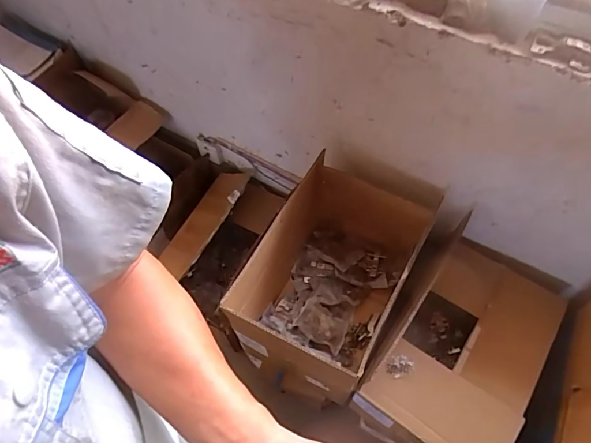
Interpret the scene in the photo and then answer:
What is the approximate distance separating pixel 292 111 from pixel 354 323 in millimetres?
631

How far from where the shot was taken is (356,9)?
794mm

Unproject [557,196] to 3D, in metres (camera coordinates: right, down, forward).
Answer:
(0.553, -0.052, 0.876)

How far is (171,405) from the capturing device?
384 millimetres

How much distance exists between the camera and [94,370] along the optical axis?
394 millimetres

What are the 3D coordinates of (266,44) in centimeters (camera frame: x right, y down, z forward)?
(-6.6, -40.9, 95.9)

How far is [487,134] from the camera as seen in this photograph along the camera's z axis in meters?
0.85

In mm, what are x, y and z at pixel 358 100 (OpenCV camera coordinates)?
(145, -279, 959)

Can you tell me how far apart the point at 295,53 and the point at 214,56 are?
0.26m

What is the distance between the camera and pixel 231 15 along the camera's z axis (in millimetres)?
951

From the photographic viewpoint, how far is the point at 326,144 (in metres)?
1.12

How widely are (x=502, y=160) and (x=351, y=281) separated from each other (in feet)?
1.85

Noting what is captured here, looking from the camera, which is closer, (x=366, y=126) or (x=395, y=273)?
(x=366, y=126)

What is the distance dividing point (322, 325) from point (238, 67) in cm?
72.8

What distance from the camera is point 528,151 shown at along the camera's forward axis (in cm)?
82.3

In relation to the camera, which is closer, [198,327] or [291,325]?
[198,327]

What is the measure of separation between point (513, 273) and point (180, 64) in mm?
1073

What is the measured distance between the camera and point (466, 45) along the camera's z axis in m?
0.75

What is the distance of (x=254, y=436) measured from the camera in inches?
14.65

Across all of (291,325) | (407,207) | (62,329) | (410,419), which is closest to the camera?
(62,329)

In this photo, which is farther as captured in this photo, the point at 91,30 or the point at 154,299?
the point at 91,30

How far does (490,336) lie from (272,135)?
0.79 metres

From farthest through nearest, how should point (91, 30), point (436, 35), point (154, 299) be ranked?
point (91, 30) → point (436, 35) → point (154, 299)
